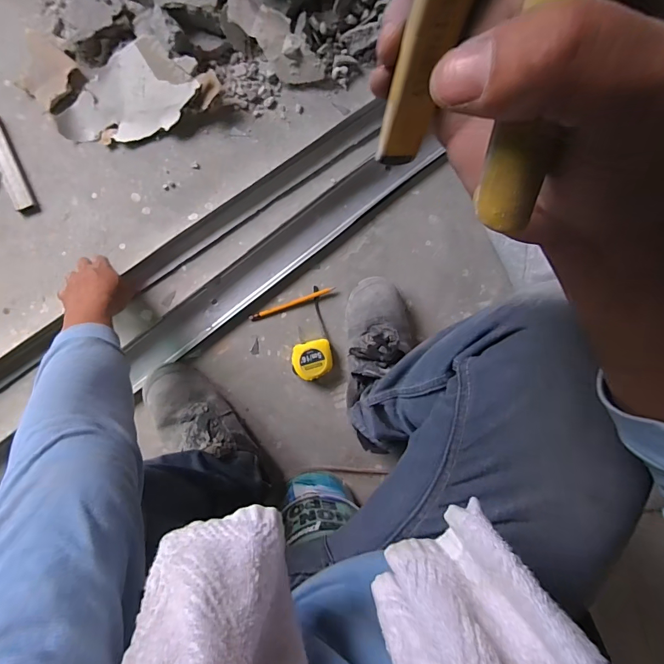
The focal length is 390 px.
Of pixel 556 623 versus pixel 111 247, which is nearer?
pixel 556 623

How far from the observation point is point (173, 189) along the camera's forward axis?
2.077ft

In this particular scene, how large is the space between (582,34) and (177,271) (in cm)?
65.9

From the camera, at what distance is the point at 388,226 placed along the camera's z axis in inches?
27.77

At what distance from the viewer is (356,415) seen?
64.6cm

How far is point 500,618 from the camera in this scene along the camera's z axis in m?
0.23

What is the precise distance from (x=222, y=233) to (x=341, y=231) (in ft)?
0.70

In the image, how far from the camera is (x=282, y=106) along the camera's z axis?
2.100ft

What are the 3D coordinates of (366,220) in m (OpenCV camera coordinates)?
(0.056, -0.204, 0.699)

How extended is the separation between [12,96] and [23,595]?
73.4 centimetres

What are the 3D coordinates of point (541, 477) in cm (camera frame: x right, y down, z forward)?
(14.7, 10.3, 31.0)

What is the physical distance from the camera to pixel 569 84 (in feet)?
0.32

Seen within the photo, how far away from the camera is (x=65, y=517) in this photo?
9.30 inches

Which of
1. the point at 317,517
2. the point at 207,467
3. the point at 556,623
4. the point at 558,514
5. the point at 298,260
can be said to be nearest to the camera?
the point at 556,623

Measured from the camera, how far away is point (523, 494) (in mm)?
320

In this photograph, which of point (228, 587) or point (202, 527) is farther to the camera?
point (202, 527)

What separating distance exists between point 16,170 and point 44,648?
27.39 inches

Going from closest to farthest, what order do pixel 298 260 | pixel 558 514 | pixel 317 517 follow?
pixel 558 514, pixel 317 517, pixel 298 260

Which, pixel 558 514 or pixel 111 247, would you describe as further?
pixel 111 247

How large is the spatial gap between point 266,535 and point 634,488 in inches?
10.02

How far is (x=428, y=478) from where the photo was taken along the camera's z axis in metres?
0.37

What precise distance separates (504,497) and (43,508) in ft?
1.07

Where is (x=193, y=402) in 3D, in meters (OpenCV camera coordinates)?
(-0.240, 0.116, 0.652)
